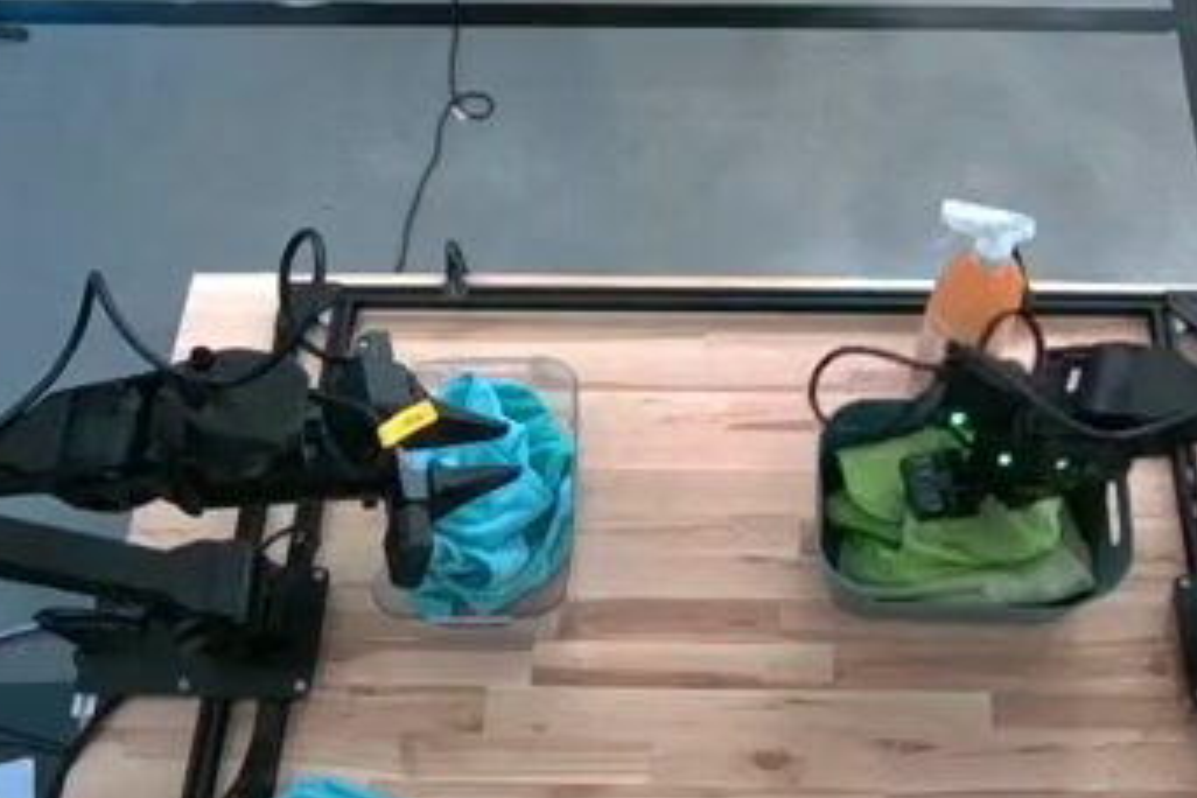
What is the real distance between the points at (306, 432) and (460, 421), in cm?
10.9
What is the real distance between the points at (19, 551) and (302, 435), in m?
0.29
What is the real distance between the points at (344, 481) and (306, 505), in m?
0.04
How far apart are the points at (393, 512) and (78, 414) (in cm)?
19.2
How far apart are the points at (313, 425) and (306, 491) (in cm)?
4.3
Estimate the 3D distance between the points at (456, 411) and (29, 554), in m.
0.35
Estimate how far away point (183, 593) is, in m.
0.89
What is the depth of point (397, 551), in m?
0.69
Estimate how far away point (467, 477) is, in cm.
75.7
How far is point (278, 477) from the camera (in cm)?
70.2
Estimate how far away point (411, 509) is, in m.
0.71
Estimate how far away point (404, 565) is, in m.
0.70
